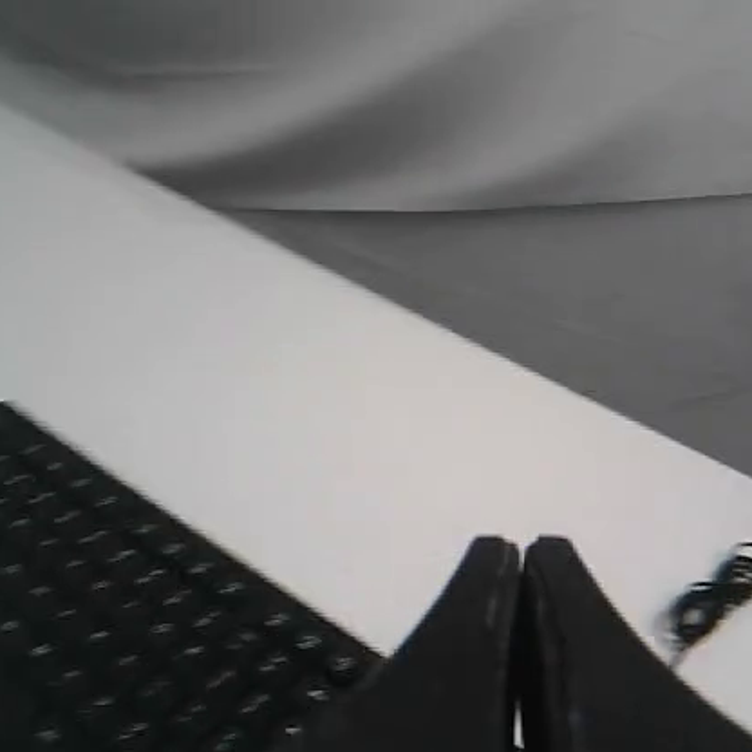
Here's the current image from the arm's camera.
<question>Where does the keyboard at column 96, row 617 sit laterally compared with the fingertips?
[A] right: 17.0 cm
[B] left: 17.0 cm</question>
<answer>[B]</answer>
<question>What forward distance along the tool axis separates the fingertips from the keyboard at column 96, row 617?
[A] 46.2 cm
[B] 21.8 cm
[C] 97.7 cm</question>
<answer>[B]</answer>
